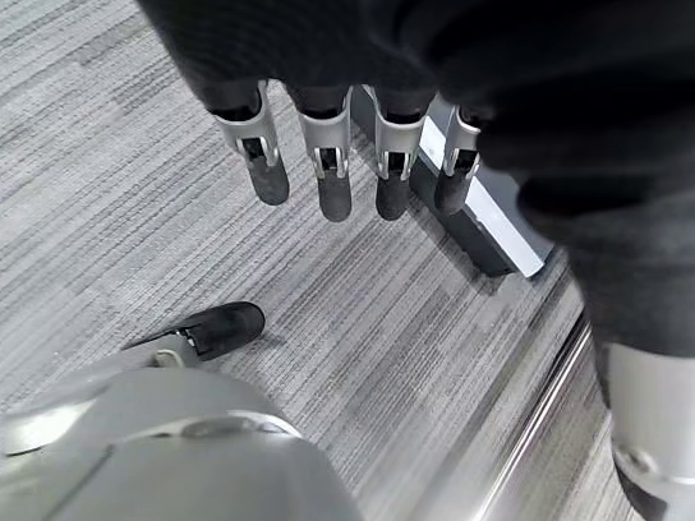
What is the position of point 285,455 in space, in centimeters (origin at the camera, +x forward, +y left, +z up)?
(11.2, 1.8, -5.6)

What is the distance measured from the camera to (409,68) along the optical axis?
0.073m

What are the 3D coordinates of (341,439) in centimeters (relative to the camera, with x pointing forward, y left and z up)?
(55.5, 0.8, -25.7)

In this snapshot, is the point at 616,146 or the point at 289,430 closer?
the point at 616,146

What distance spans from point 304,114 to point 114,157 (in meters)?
0.497

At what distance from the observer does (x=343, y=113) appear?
5.45 inches

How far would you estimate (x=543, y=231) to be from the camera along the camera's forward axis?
6.5 centimetres

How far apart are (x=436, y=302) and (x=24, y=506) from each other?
23.18 inches

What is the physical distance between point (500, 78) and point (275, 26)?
0.037m

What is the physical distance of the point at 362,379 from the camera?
0.578 metres

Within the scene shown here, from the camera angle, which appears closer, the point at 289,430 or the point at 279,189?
the point at 289,430

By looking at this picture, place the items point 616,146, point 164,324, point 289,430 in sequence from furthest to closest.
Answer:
point 164,324, point 289,430, point 616,146

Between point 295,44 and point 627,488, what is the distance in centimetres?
10.7

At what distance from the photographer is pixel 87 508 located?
8.3cm

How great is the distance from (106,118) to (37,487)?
22.05 inches

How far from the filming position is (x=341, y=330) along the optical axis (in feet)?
1.906

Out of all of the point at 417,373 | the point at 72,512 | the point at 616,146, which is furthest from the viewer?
the point at 417,373

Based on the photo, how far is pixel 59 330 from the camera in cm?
49.7

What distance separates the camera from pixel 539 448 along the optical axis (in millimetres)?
646

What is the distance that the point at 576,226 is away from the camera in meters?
0.058

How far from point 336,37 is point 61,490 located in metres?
0.108

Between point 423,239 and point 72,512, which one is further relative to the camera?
point 423,239

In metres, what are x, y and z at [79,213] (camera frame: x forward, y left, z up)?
(0.521, 0.325, 0.055)
